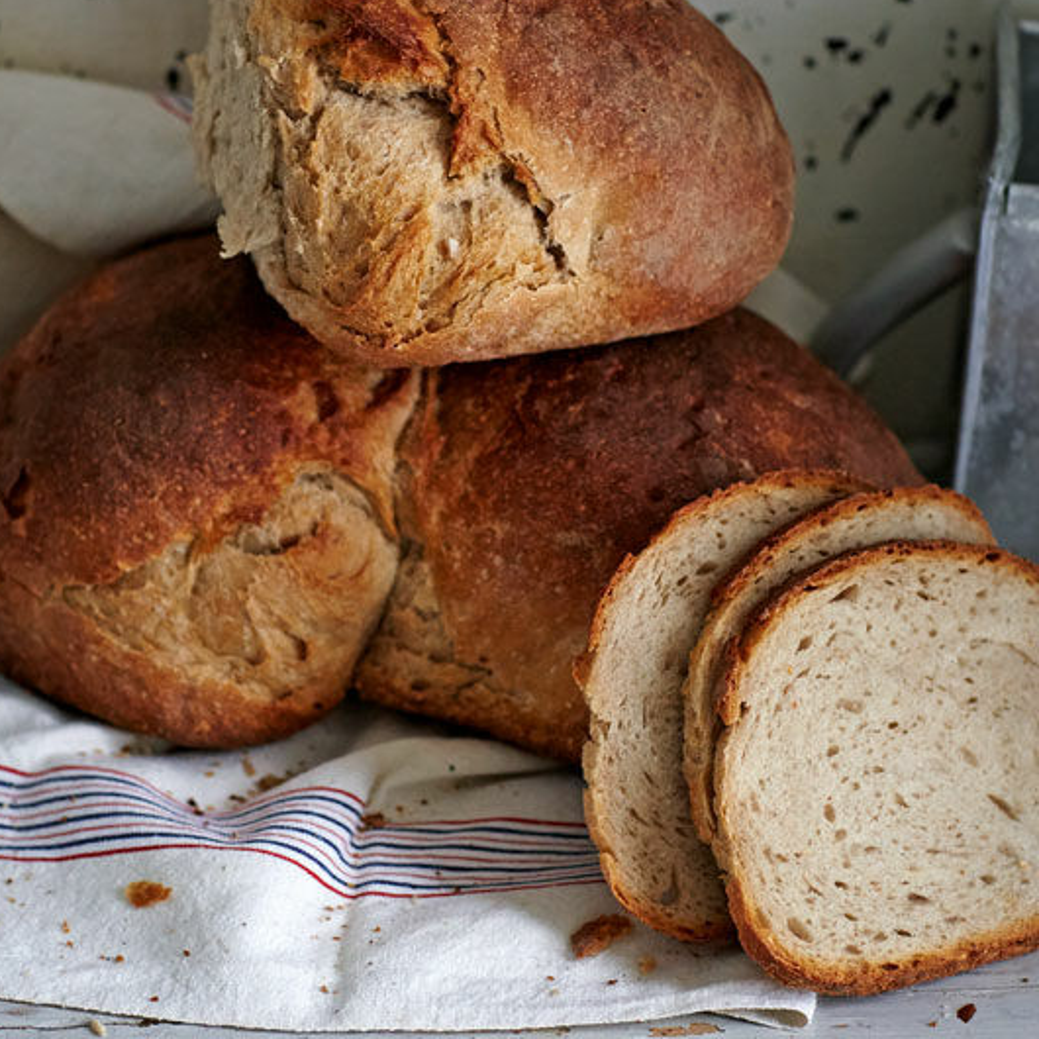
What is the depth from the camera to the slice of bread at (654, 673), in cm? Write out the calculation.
Edge pixels: (789, 469), (651, 929)
True size across the line of sight: about 12.5 cm
Size in the image = sqrt((789 - 651)^2 + (929 - 469)^2) = 480 px
Focal length: about 2420 px
Depth = focal length * true size / size in the image = 2420 * 12.5 / 480 = 63.0 cm
